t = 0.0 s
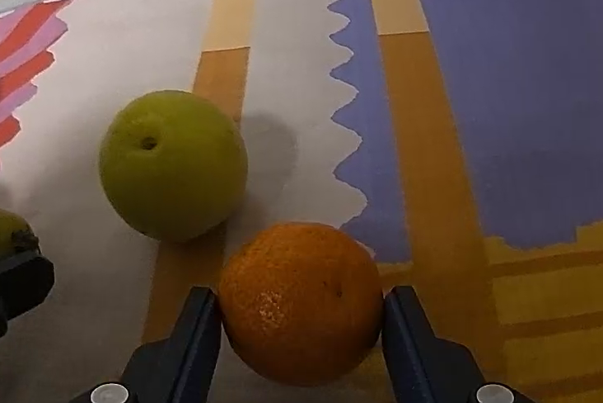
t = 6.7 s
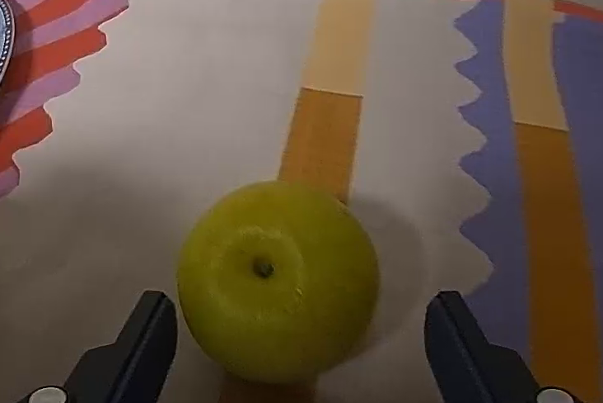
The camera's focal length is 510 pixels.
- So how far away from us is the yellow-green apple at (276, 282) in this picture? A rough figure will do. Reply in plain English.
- The photo places the yellow-green apple at (276, 282) at a depth of 10 centimeters.
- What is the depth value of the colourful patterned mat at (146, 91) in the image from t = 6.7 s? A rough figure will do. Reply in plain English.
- The colourful patterned mat at (146, 91) in the image from t = 6.7 s is at a depth of 20 centimeters.
